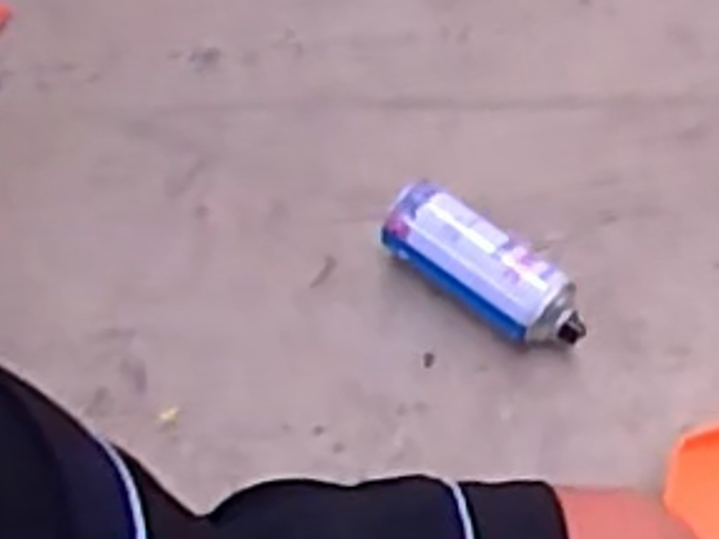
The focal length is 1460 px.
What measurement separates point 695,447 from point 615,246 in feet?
0.721

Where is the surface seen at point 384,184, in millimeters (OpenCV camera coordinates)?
(22, -75, 1280)

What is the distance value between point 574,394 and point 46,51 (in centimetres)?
57.9

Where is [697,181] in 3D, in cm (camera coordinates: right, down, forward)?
(30.0, -7.8, 127.6)

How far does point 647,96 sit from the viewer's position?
4.303ft

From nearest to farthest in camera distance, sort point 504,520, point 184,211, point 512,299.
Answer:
1. point 504,520
2. point 512,299
3. point 184,211

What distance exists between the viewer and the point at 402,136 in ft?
4.300

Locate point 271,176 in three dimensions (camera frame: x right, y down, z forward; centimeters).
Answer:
(-7.7, -8.2, 129.8)

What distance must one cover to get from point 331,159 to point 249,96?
4.16 inches

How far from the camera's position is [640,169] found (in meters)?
1.283

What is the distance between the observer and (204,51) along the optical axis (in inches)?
53.94

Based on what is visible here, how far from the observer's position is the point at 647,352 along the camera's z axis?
119.8 cm

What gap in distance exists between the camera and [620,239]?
4.119 ft

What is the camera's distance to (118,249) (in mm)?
1284

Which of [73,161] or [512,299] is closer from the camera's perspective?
[512,299]

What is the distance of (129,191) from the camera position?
130.7 centimetres

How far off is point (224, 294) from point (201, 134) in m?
0.155

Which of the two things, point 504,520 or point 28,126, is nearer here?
point 504,520

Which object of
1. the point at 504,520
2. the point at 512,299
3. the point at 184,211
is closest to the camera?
the point at 504,520

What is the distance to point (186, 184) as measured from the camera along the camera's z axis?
1302 millimetres

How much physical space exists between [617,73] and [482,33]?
13.3cm
